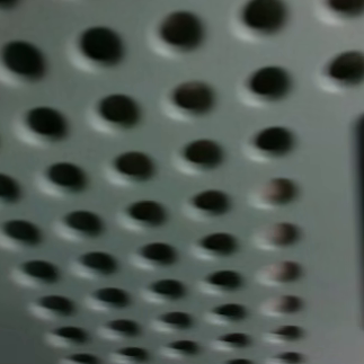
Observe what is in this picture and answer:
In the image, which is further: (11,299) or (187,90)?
(11,299)

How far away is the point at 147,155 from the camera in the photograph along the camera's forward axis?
0.319 feet

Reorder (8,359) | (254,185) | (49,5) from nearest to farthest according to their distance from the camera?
(49,5) < (254,185) < (8,359)

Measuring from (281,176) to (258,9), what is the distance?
0.087 ft

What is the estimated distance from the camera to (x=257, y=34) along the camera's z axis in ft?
0.283

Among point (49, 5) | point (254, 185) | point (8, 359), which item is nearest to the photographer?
point (49, 5)

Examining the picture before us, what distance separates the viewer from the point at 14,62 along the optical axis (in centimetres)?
8.6

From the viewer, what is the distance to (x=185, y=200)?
0.104m

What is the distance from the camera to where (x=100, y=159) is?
0.096 metres

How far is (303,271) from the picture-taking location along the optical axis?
0.396ft

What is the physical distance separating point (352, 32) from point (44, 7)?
1.48 inches

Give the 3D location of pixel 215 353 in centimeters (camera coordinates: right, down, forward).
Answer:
(0.7, 3.4, 13.7)

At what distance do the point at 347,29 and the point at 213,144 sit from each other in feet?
0.079

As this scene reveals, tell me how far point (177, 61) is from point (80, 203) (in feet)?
0.091

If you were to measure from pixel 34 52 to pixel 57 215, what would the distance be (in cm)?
2.8

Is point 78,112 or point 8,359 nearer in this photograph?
point 78,112

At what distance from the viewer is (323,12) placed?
8.5 centimetres

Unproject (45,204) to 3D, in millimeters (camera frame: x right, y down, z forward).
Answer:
(-20, 3, 101)

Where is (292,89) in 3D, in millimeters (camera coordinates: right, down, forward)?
(14, -12, 92)

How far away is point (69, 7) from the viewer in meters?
0.080

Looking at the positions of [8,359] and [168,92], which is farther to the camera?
[8,359]

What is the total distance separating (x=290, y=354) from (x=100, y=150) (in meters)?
0.071

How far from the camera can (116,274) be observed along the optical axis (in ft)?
0.376
